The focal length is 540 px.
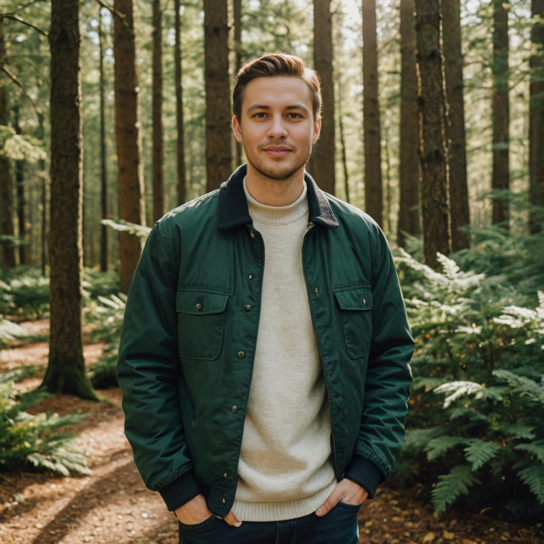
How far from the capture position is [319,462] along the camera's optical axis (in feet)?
7.36

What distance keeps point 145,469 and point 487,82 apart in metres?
22.1

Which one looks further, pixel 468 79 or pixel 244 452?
pixel 468 79

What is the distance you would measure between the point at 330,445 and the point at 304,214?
104 centimetres

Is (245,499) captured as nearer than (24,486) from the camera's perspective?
Yes

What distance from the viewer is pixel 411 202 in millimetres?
14719

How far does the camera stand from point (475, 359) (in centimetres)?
498

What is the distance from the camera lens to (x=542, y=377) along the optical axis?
415 centimetres

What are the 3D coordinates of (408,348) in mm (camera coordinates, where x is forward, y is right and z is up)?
(2514, 641, -359)

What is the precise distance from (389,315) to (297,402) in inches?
24.5

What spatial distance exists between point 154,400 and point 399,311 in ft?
3.83

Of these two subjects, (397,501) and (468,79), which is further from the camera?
(468,79)

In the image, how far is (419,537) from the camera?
14.4 ft

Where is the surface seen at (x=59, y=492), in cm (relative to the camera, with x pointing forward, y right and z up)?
(542, -215, -223)

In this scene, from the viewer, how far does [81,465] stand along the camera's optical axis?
19.6 feet

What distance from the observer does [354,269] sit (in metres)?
2.43

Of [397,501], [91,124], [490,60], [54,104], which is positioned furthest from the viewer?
[91,124]

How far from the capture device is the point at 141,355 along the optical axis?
223 centimetres

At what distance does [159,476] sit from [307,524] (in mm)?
649

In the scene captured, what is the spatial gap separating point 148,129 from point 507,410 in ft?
95.7

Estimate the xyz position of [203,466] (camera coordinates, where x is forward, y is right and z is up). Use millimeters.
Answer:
(2148, -275, -777)

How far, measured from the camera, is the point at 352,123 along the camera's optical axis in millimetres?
28953

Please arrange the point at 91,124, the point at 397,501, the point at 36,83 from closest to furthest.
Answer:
the point at 397,501 < the point at 36,83 < the point at 91,124
